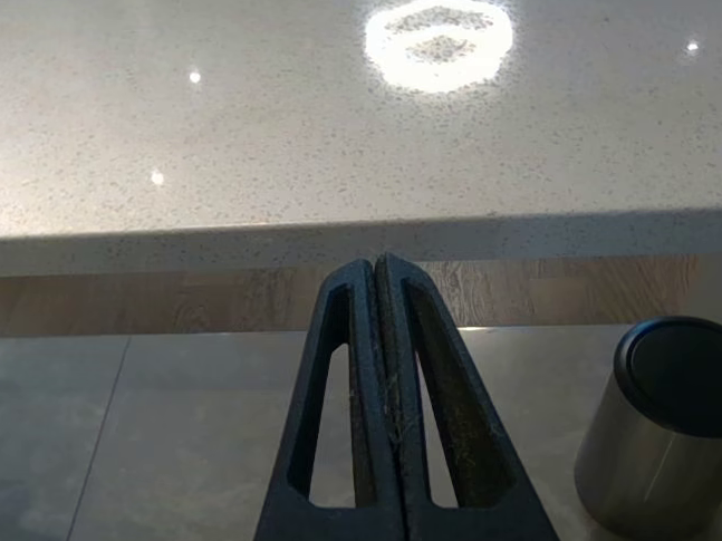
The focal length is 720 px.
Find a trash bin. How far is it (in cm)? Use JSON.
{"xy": [689, 394], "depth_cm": 93.7}
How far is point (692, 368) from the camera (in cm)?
96.2
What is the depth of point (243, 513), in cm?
119.9
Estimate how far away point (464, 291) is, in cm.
146.8
